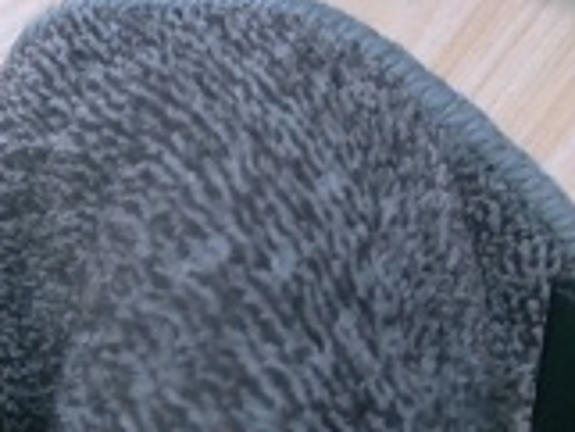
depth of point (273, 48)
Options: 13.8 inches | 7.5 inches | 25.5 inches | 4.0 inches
4.0 inches
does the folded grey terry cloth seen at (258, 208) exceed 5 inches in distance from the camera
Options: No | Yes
No
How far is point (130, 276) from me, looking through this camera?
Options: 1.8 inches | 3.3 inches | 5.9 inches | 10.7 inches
3.3 inches
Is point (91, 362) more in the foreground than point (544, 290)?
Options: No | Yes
Yes
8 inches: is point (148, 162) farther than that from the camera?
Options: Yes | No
No
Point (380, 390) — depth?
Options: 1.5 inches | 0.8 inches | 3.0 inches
3.0 inches
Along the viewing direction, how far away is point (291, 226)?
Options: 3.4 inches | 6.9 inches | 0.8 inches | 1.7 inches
3.4 inches
